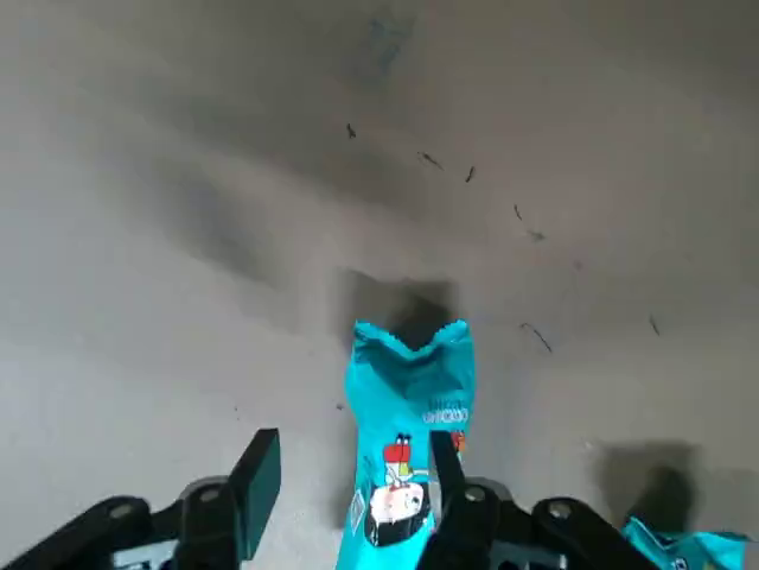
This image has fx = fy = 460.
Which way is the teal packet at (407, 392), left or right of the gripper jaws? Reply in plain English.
For the teal packet at (407, 392), it's right.

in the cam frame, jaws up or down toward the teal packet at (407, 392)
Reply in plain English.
That's a move up.

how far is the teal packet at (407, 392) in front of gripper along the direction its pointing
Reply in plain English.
Still 0.022 m.

